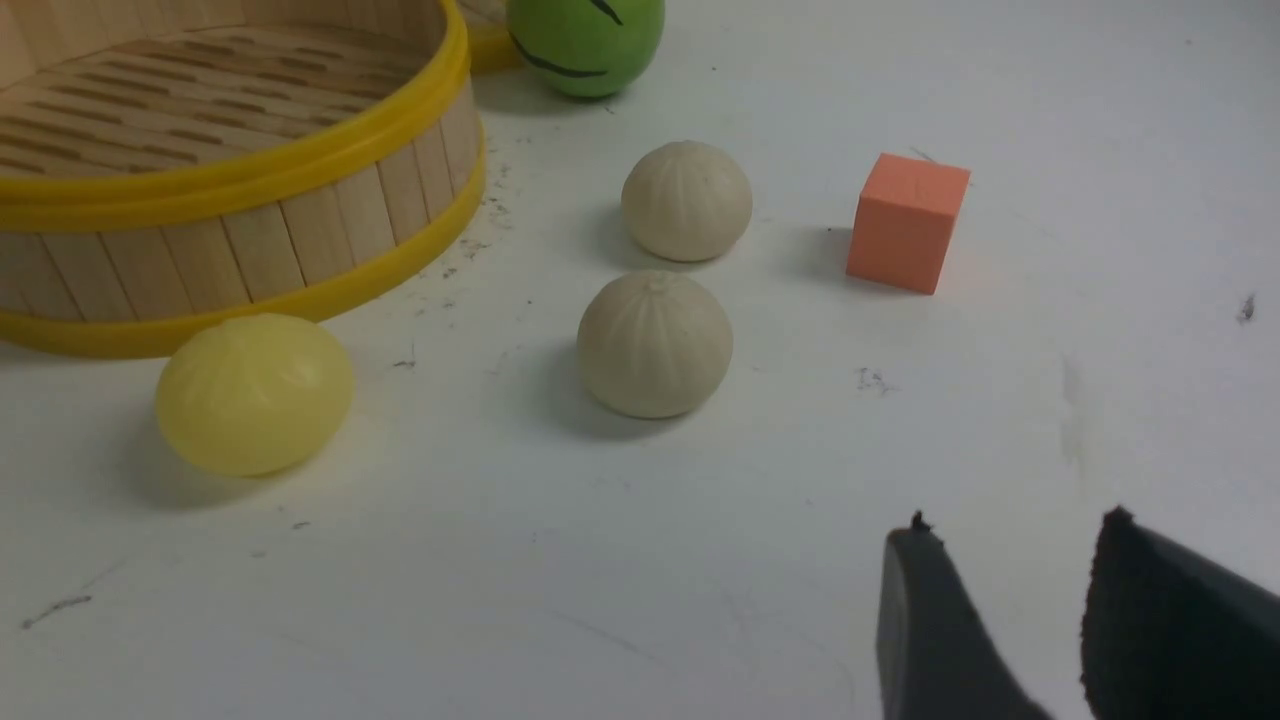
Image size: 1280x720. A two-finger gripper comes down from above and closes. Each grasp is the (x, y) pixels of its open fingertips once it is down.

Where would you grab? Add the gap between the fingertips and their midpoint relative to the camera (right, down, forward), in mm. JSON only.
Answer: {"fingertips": [[831, 229], [979, 262]], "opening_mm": 57, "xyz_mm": [93, -50, 346]}

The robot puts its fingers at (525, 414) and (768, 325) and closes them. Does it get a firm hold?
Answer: Yes

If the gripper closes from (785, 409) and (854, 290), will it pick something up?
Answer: No

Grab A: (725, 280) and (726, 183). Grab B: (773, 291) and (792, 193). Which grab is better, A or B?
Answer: A

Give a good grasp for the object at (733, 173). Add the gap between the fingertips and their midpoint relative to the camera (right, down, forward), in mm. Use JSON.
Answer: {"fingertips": [[571, 225], [798, 218]], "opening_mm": 90, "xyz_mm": [10, -61, 360]}

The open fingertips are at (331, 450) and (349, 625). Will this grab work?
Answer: No

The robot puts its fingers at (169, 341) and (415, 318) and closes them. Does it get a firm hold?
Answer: No

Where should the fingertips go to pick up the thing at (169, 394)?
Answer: [[128, 435], [403, 412]]

